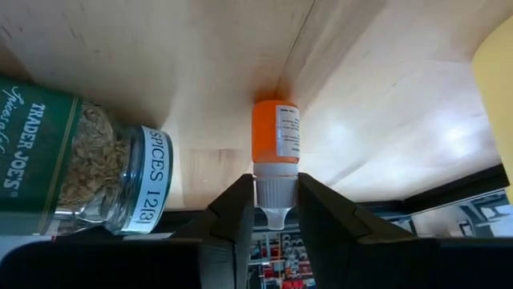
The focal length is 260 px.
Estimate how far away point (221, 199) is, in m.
0.08
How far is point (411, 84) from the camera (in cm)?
10.9
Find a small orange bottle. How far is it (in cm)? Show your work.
Location: (275, 133)
Opposite edges: (275, 99), (275, 229)
Apparent size = 229 − 99 = 130 px
True size ≈ 4.9 cm
Depth = focal length × true size ÷ apparent size = 260 × 4.9 ÷ 130 = 9.8 cm
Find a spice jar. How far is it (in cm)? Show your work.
Location: (86, 165)
Opposite edges: (86, 102), (86, 228)
Apparent size = 228 − 102 = 126 px
True size ≈ 4.4 cm
Depth = focal length × true size ÷ apparent size = 260 × 4.4 ÷ 126 = 9.1 cm
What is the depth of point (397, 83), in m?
0.11
